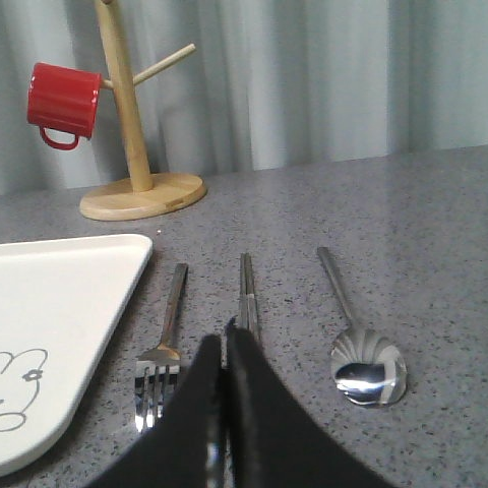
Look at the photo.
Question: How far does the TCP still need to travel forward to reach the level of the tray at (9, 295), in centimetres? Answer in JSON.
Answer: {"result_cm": 25.5}

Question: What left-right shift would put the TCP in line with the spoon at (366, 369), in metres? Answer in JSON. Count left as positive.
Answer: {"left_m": -0.070}

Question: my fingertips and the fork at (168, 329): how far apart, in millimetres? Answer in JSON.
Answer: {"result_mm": 206}

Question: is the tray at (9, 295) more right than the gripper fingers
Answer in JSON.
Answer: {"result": false}

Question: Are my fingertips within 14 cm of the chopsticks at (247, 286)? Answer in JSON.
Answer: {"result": false}

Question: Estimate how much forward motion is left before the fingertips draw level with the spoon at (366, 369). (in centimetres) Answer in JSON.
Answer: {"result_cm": 11.4}

